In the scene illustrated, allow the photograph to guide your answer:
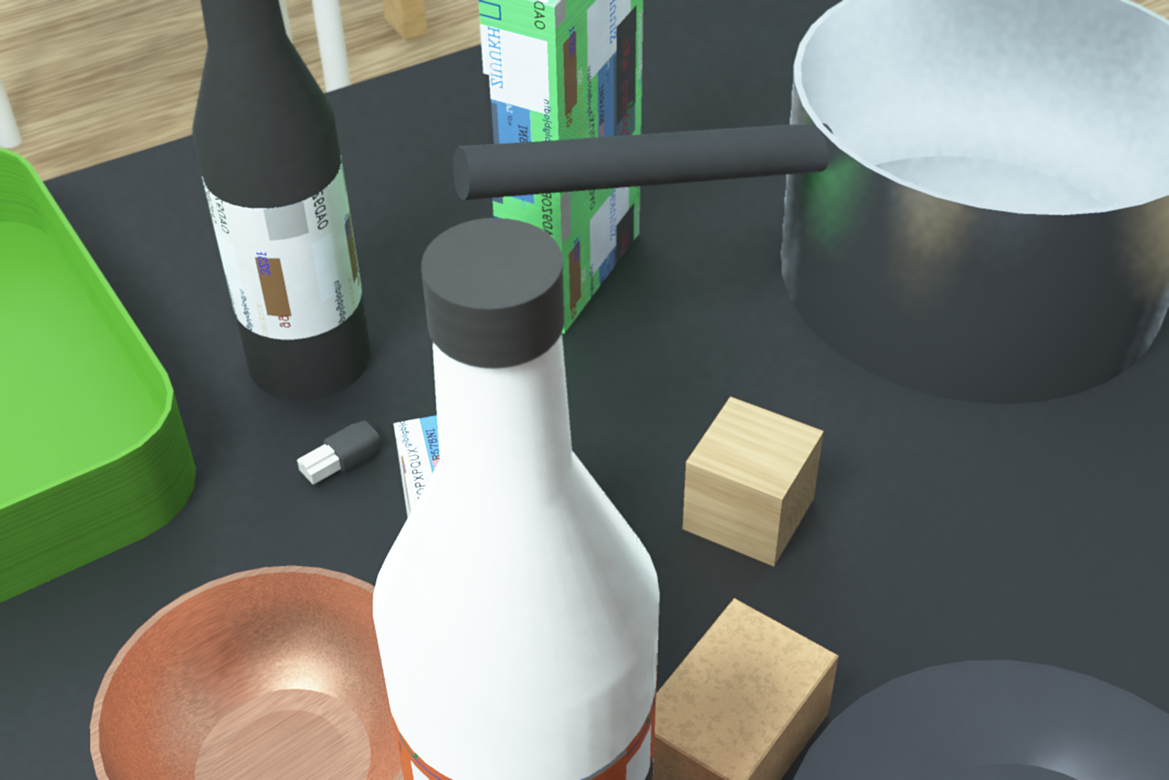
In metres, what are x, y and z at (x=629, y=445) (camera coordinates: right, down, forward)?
(0.021, 0.025, 0.691)

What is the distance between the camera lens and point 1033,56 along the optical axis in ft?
2.582

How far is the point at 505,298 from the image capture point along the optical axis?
1.016ft

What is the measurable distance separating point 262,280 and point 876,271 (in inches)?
10.83

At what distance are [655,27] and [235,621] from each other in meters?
0.512

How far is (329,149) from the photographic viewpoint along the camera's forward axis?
63.6 centimetres

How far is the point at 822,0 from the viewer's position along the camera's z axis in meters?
0.966

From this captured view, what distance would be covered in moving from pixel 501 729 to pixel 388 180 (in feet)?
1.674

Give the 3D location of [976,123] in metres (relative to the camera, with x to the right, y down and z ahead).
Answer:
(0.215, -0.146, 0.823)

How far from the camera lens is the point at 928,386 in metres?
0.709

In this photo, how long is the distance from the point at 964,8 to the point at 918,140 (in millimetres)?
81

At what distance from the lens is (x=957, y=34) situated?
787 mm

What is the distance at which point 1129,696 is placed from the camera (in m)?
0.574

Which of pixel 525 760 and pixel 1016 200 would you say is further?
pixel 1016 200

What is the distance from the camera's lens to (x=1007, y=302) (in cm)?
66.1

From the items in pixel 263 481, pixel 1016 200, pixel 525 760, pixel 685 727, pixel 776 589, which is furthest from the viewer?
pixel 1016 200

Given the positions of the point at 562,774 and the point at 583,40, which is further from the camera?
the point at 583,40
